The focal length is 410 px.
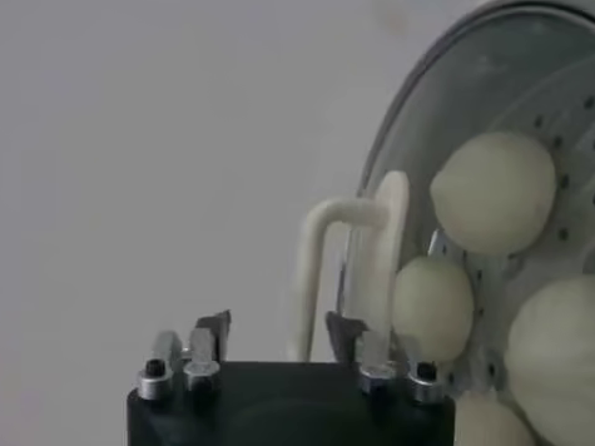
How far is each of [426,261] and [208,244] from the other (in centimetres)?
30.2

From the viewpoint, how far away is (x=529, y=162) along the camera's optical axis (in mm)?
243

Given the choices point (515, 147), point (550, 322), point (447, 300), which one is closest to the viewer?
point (550, 322)

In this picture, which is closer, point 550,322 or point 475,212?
point 550,322

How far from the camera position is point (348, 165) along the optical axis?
57.0cm

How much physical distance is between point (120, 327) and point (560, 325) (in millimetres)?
491

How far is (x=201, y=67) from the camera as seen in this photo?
1.779 ft

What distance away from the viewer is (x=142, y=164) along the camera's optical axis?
52.8 centimetres

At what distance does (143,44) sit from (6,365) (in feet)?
1.49

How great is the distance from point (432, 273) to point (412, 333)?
4.8 cm

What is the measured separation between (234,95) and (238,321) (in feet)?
0.99

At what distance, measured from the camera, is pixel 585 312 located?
172mm

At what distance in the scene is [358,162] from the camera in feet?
1.88

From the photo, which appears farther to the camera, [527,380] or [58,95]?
[58,95]

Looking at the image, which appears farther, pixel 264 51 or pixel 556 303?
pixel 264 51

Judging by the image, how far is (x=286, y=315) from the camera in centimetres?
55.7

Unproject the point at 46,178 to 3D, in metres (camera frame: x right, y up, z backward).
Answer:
(-0.326, 0.058, -0.508)

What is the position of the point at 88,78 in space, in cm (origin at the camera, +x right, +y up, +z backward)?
(-27.6, 19.1, -51.9)

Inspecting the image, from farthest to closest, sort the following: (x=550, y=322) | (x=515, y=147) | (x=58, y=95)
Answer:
(x=58, y=95) → (x=515, y=147) → (x=550, y=322)

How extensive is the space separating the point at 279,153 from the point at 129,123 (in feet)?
0.67

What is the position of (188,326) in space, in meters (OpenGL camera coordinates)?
(-0.145, -0.136, -0.535)

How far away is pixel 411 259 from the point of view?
34.1 cm

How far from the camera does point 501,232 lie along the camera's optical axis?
24.7cm
